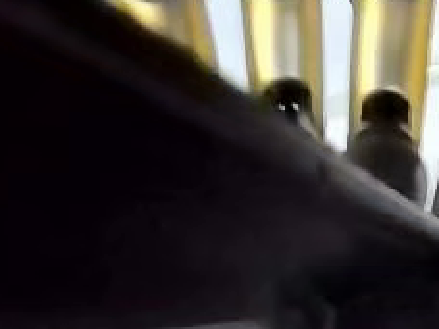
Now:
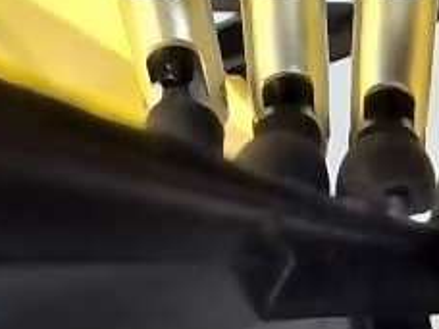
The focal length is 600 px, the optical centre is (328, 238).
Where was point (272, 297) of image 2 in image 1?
on the gripper
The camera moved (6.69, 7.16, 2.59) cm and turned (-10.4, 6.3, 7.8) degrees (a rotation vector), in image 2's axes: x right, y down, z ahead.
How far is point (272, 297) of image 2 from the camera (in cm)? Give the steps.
Match in image 1: it moves with the camera, so can't triangulate
Depth by eye ~ 10.6 cm
